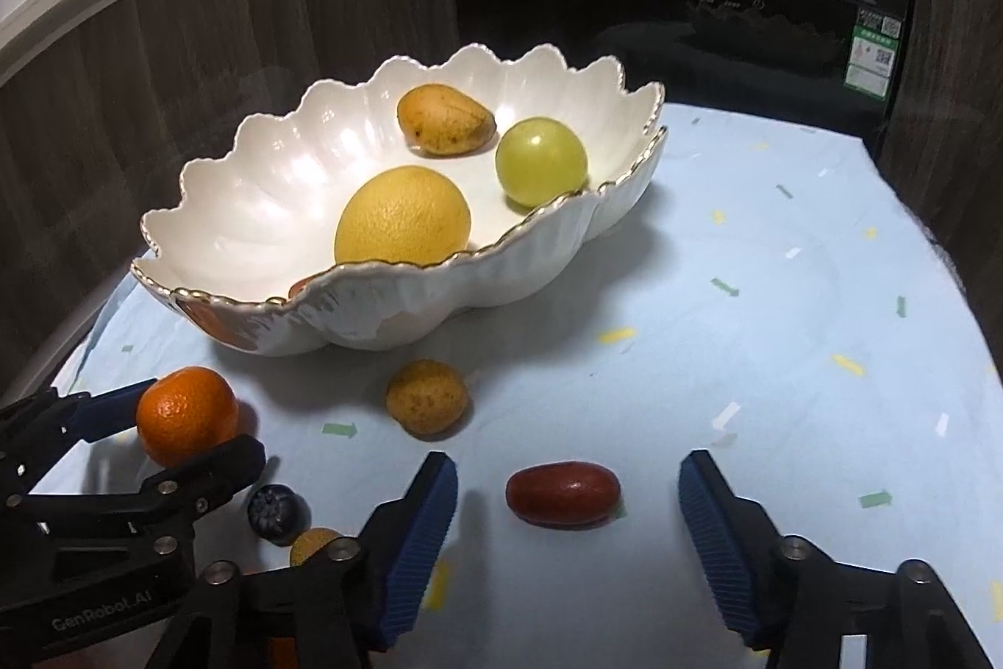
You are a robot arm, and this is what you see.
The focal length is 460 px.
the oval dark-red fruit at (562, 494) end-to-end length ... 33mm
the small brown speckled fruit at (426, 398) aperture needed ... 26mm
